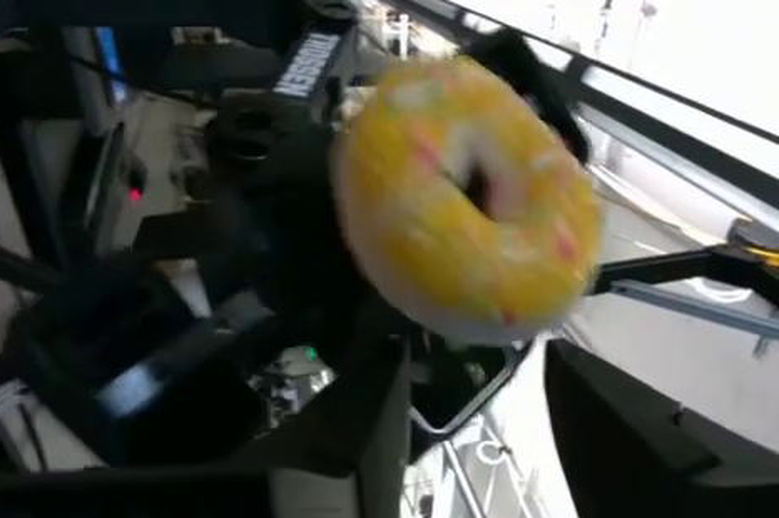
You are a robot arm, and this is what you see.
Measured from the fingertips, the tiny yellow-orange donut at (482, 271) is 0.03m away.
